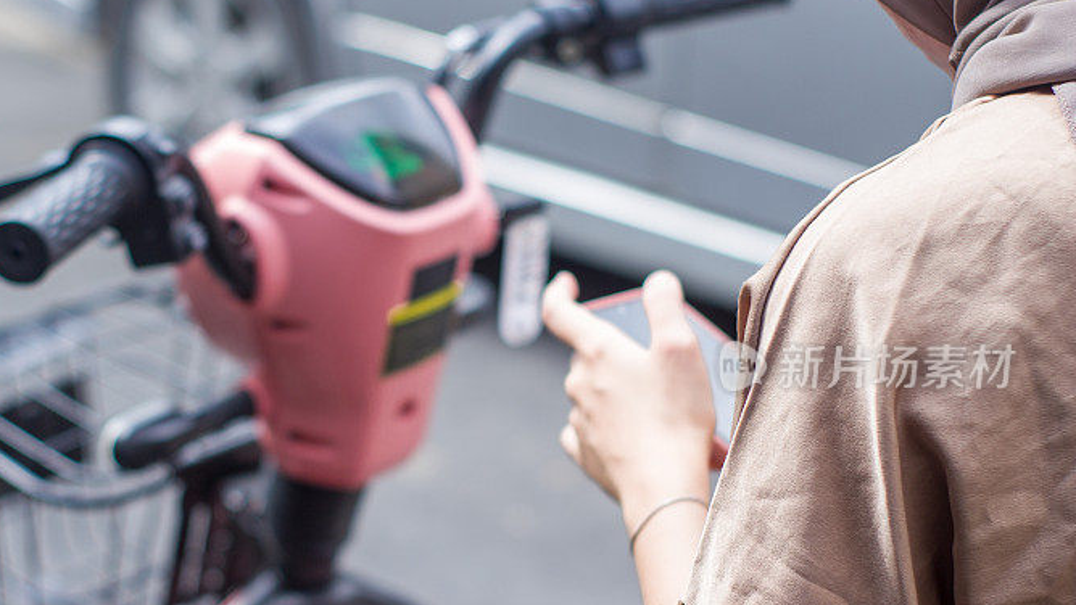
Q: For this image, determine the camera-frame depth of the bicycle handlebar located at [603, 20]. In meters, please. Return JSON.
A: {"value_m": 1.825}
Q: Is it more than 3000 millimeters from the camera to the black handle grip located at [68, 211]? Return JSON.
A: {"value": false}
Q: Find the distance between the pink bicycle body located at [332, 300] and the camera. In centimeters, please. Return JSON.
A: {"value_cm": 160.5}
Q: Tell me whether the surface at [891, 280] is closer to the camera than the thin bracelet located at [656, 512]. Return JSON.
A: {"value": true}
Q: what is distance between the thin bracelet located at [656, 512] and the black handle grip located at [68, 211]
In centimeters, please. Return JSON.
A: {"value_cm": 41.1}
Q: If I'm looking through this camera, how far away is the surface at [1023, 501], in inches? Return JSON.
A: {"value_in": 44.7}
